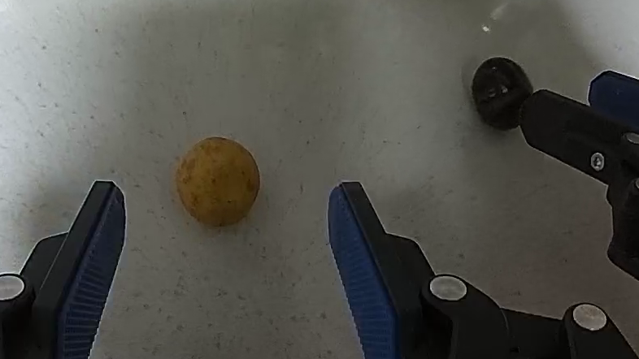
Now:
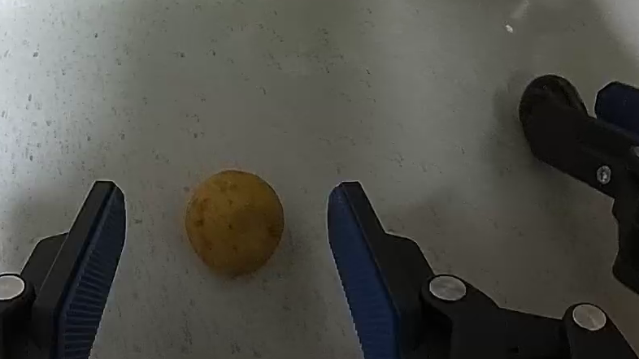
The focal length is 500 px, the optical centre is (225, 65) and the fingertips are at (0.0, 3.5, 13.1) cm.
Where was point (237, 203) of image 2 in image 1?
[219, 161]
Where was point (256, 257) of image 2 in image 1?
[237, 208]
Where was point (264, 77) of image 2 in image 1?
[245, 65]
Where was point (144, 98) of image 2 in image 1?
[140, 84]
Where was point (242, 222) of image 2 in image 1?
[224, 178]
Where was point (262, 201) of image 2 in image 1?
[241, 161]
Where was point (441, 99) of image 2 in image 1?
[403, 83]
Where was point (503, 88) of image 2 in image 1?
[460, 73]
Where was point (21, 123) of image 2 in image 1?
[32, 105]
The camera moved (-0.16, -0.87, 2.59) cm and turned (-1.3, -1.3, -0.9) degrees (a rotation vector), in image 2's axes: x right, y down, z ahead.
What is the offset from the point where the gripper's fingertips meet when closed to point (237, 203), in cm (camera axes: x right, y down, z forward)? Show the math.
Same point in image 1: (219, 161)
Lens distortion: small
Without the rotation = (219, 161) rotated by (1.3, 1.3, 0.9) degrees = (229, 149)
Disparity in y = 149 - 203 = -54 px
Pixels from centre = 149 - 65 = 84 px
Depth = (focal length * move down - pixels from centre * move ahead) / disparity = (500 * (-0.87) - 84 * 2.59) / (-54) = (-435 - 217.56) / (-54) = -652.56 / (-54) = 12.1 cm
Right of the camera = (x - centre x) * depth / focal length = (237 - 225) * 12.1 / 500 = 0.3 cm
Down from the camera = (y - centre y) * depth / focal length = (203 - 65) * 12.1 / 500 = 3.3 cm
From the fingertips = (right, down, depth) - fingertips = (0.3, 3.3, 12.1) - (0.0, 3.5, 13.1) = (0.3, -0.2, -1.0) cm
Between the fingers? yes
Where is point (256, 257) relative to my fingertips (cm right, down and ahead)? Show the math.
Same point in image 1: (237, 208)
Lens distortion: too large to triangulate
Depth ≈ 12.1 cm
Right of the camera ≈ 0.8 cm
Down from the camera ≈ 4.9 cm
From the fingertips = (right, down, depth) - fingertips = (0.8, 4.9, 12.1) - (0.0, 3.5, 13.1) = (0.8, 1.4, -1.0) cm
Between the fingers? maybe
